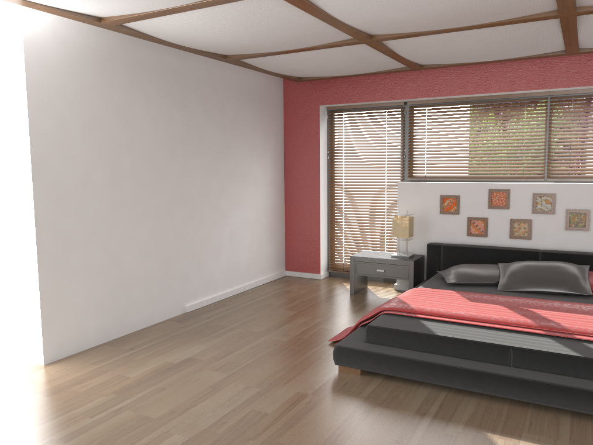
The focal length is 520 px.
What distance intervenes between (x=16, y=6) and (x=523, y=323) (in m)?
3.95

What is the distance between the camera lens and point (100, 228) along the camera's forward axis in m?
4.06

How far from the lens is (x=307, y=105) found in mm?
6240

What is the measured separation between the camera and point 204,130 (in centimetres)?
511

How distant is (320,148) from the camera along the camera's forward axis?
624cm

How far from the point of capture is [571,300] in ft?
13.5

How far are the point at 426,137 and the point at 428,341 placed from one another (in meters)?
3.05

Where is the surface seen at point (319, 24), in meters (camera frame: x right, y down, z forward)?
(0.16, -1.37, 3.59)

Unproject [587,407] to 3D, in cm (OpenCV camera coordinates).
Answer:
(156, 99, 278)

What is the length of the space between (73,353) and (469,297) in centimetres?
308

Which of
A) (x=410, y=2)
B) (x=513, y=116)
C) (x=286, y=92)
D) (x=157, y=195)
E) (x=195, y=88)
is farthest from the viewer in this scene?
(x=286, y=92)

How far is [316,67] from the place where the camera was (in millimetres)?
4941

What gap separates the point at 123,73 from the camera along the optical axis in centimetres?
419

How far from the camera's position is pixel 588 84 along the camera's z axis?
4.81 meters

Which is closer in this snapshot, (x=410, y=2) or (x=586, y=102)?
(x=410, y=2)

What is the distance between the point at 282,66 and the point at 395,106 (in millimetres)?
1574

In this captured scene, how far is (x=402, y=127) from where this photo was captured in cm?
587

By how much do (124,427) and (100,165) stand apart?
207 cm

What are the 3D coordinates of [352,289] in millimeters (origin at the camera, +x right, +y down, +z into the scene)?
(603, 726, 5597)

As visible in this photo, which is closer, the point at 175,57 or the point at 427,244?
the point at 175,57

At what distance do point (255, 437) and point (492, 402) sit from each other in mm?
1415

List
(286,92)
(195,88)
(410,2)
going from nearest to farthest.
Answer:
(410,2), (195,88), (286,92)

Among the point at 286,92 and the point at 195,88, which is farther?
the point at 286,92
